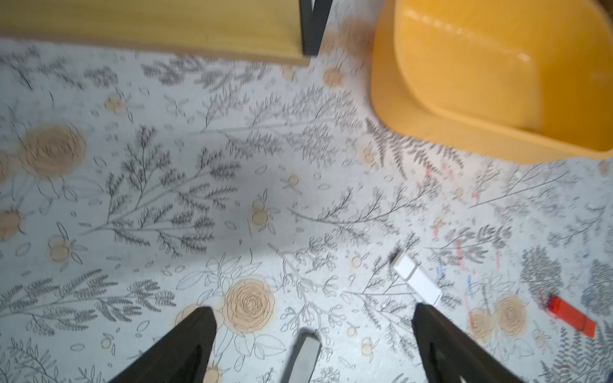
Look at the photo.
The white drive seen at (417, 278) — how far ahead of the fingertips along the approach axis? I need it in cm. Still 8.4 cm.
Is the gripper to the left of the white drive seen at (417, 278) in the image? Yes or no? yes
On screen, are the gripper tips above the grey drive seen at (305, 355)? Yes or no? Yes.
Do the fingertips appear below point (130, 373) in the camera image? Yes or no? No.
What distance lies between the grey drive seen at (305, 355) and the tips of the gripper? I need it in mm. 101 mm in a straight line.
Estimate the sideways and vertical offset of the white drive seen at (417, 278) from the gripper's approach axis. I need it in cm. Go 10.2 cm to the right and 7.2 cm down.
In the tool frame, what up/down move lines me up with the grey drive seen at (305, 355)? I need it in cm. For the arm to point straight at the grey drive seen at (305, 355), its up/down shift in the tool frame is 9.5 cm down.
